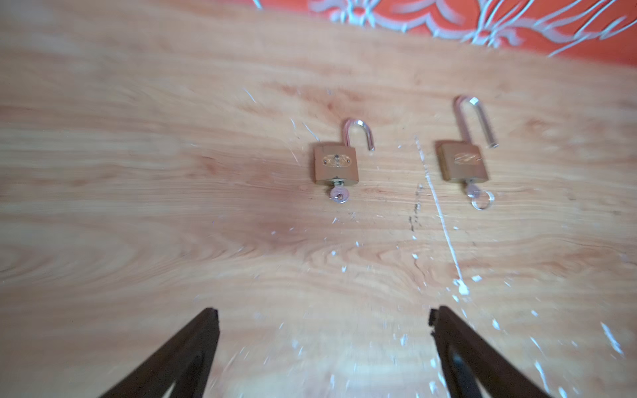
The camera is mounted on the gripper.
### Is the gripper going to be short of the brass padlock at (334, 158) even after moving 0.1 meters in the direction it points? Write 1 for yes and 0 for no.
1

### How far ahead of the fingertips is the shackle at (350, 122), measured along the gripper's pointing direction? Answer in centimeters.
23.2 centimeters.

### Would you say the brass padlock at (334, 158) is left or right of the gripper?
Right.

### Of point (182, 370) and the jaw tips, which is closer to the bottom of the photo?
Point (182, 370).

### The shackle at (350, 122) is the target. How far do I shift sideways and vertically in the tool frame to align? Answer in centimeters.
Right by 3.8 centimeters; up by 3.3 centimeters.

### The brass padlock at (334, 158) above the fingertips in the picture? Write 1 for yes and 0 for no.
1.

